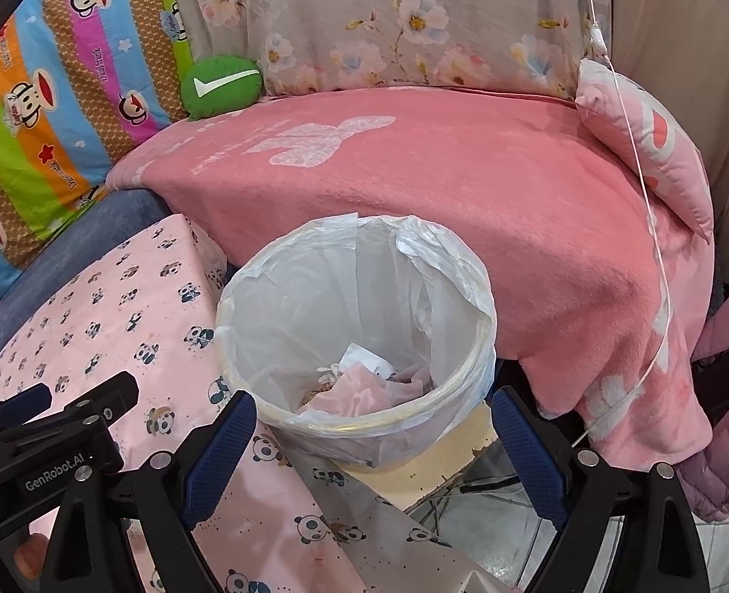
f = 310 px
- the spot at pixel column 341, row 47 distance from lens: 31.4 inches
- the pink blanket at column 450, row 198 distance from lens: 12.9 inches
- the round bin at column 358, row 320 distance from lens: 17.5 inches
- the spot at pixel column 550, row 281 distance from lens: 11.5 inches
- the spot at pixel column 578, row 463 distance from lens: 2.4 inches
- the spot at pixel column 278, row 230 distance from lens: 18.8 inches
